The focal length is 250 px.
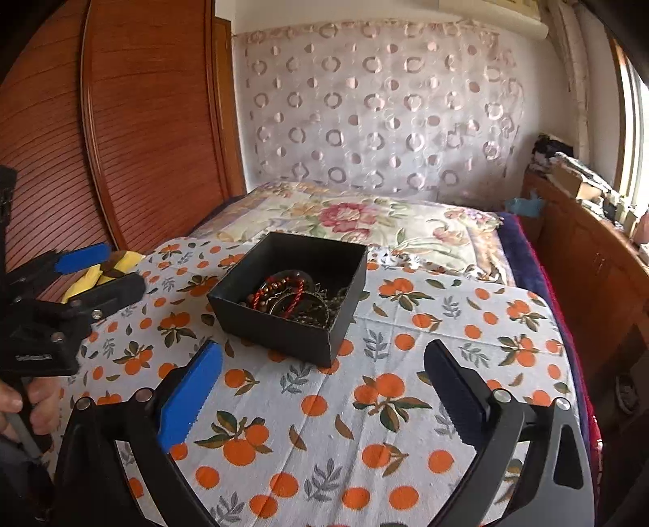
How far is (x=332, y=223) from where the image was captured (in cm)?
106.5

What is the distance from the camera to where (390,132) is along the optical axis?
5.467 ft

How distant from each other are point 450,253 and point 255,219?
2.662ft

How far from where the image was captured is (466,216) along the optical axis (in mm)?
1076

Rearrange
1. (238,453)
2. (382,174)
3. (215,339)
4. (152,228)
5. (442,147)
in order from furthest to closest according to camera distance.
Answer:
(382,174) → (442,147) → (152,228) → (215,339) → (238,453)

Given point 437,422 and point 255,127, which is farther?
point 255,127

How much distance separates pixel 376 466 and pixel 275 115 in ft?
7.524

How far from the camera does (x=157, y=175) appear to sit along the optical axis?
81.7cm

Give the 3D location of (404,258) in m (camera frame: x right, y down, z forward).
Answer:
(0.271, -0.050, 0.807)

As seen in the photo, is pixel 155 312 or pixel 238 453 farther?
pixel 155 312

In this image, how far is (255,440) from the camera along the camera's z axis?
0.532ft

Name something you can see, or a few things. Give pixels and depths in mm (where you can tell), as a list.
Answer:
- yellow plush toy [97, 272]
- open black box [276, 328]: 205 mm
- slatted wooden panel [61, 122]

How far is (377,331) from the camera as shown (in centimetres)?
24.9

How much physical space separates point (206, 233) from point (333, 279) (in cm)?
78.4

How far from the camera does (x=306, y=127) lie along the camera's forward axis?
182.3 centimetres

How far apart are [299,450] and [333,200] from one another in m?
1.223

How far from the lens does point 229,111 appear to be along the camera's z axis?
5.785 ft

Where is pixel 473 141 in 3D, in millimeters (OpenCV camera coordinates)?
(1148, -1006, 1460)
